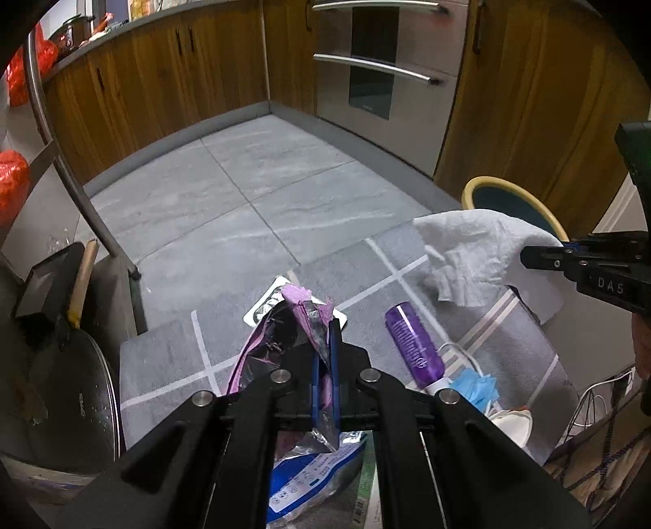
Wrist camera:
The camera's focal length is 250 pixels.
The surface at <357, 265> to the surface at <452, 99>, how far?
A) 20.2 inches
B) 34.3 inches
Answer: A)
The surface at <179, 183> to the surface at <264, 114>, how far?
A) 28.7 inches
B) 134.6 inches
C) 13.2 inches
D) 62.1 inches
Answer: A)
The surface at <498, 225> to the surface at <378, 197>, how far?
A) 48.3 inches
B) 24.9 inches
Answer: B)
